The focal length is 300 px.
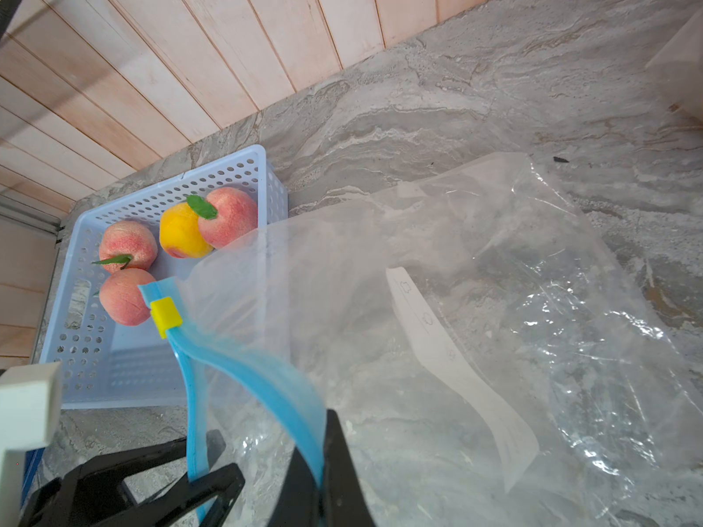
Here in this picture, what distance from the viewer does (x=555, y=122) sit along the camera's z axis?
1.051 ft

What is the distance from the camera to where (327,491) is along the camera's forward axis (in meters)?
0.064

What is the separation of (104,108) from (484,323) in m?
0.606

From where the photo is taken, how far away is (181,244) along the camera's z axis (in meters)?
0.368

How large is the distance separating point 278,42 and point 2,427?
45.7 cm

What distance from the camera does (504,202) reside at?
313 millimetres

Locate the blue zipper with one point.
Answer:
(266, 366)

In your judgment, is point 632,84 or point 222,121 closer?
point 632,84

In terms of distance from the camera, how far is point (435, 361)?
0.947 feet

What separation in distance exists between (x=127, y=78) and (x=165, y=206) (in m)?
0.183

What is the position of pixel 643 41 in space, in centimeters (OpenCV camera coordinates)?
(28.5, -20.4, 31.8)

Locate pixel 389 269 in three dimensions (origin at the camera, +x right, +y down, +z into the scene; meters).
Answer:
(0.039, 0.006, 0.329)

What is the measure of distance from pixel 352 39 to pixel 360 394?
1.411ft

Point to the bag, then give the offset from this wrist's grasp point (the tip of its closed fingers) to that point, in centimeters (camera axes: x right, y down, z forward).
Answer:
[511, 274], offset (15.6, -4.0, 19.5)

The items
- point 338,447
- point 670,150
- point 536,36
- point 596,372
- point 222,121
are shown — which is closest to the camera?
point 338,447

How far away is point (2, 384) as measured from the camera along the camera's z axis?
0.371 ft

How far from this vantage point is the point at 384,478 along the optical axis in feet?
0.897

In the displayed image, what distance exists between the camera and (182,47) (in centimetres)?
38.1

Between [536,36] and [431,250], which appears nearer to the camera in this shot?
[431,250]
